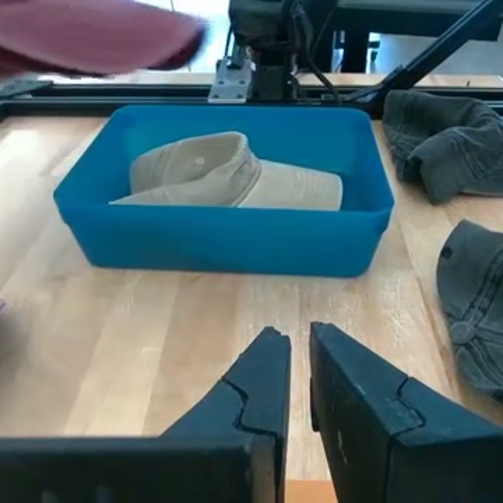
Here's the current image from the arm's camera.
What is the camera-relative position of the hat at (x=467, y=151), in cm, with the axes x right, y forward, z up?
(20.5, 42.9, 10.0)
